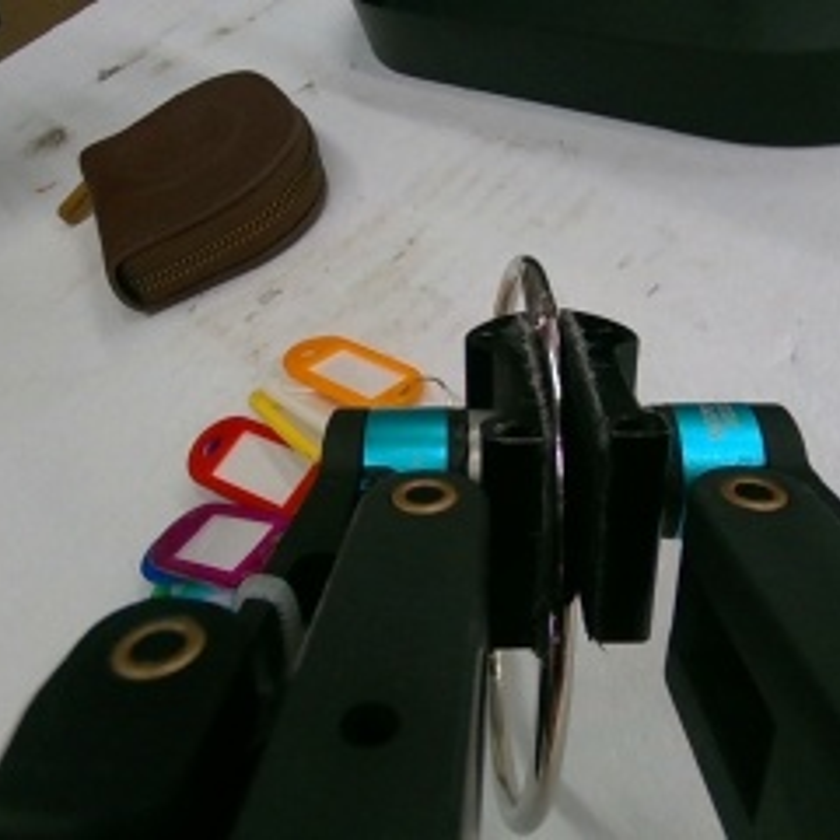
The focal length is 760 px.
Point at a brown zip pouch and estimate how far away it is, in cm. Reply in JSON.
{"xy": [208, 183], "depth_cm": 25.7}
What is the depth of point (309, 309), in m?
0.243
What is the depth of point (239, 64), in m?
0.387
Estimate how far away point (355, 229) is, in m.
0.265
